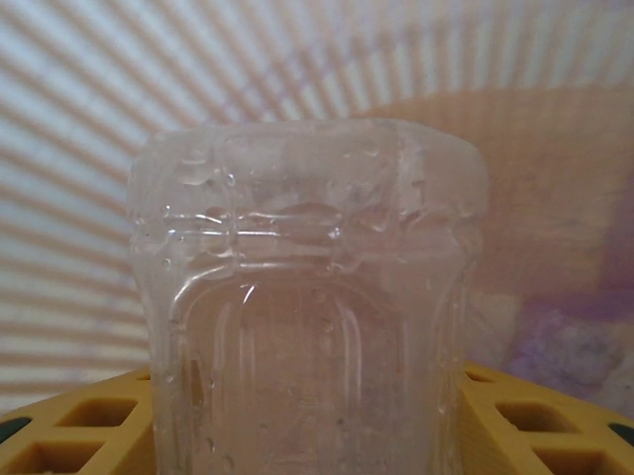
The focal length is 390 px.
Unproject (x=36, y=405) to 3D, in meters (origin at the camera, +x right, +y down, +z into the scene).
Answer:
(-0.050, 0.030, 0.069)

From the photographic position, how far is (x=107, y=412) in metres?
0.073

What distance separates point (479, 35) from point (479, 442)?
23.6 cm

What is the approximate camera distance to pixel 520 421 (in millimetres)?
72

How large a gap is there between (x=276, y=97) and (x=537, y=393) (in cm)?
27.5

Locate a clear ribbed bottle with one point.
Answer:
(307, 317)

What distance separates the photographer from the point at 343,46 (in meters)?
0.250

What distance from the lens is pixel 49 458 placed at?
0.061 metres

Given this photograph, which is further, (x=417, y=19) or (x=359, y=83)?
(x=359, y=83)

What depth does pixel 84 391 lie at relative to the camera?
0.241 feet

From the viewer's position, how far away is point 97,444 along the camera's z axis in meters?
0.058

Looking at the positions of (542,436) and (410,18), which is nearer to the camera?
(542,436)

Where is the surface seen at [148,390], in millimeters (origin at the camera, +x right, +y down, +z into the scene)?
(-32, 30, 74)

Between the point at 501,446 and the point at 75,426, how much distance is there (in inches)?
2.79

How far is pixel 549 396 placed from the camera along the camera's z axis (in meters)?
0.073

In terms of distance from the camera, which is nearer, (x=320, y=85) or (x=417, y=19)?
(x=417, y=19)

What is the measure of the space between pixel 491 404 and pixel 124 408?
0.219 ft

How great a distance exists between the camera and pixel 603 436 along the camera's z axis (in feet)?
0.196
